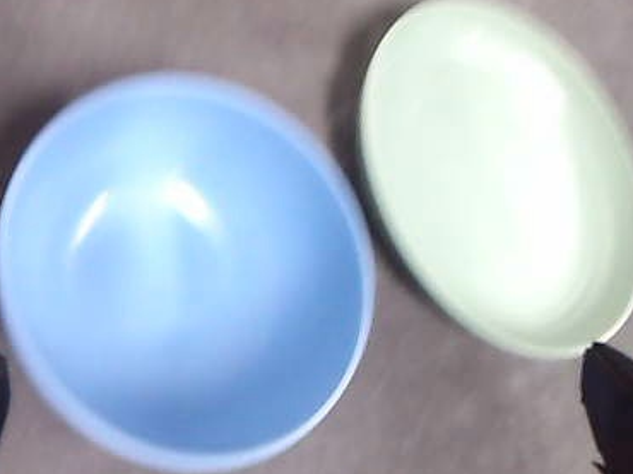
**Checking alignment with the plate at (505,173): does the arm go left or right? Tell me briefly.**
Easy: right.

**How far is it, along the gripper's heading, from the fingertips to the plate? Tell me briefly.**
Looks like 300 mm.

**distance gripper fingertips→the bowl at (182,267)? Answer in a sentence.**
It measures 196 mm.

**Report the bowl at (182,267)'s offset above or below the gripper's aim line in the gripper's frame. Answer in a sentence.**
It's 71 mm down.

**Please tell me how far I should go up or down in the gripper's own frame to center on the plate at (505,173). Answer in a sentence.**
Go 75 mm down.

